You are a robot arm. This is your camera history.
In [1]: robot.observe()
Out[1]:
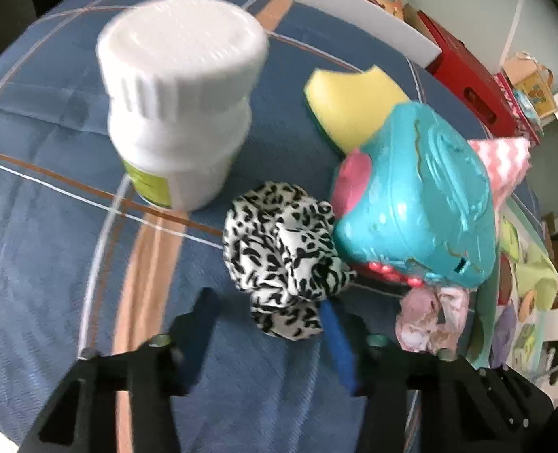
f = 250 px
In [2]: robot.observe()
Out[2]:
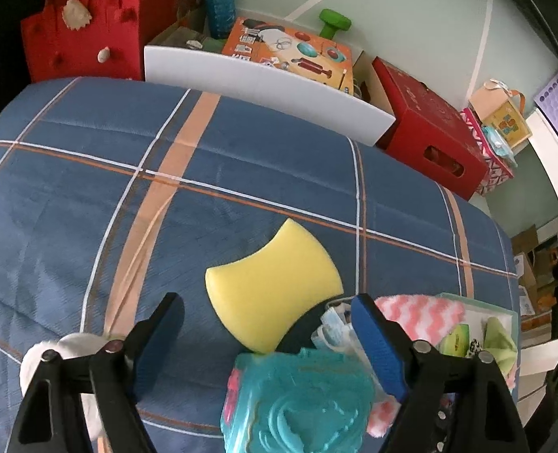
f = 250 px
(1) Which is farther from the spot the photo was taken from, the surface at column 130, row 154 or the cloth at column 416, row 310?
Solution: The surface at column 130, row 154
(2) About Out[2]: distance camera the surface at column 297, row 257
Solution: ~19.1 centimeters
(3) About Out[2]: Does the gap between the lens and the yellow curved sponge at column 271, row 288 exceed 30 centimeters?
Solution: No
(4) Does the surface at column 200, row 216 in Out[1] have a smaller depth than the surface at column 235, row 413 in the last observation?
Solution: No
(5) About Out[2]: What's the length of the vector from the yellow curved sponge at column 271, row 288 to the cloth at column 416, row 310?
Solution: ~10.7 centimeters
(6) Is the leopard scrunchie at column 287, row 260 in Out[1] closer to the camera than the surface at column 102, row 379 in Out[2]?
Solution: No
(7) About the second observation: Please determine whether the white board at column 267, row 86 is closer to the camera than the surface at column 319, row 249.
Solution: No
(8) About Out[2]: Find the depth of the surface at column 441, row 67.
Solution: ~47.2 centimeters
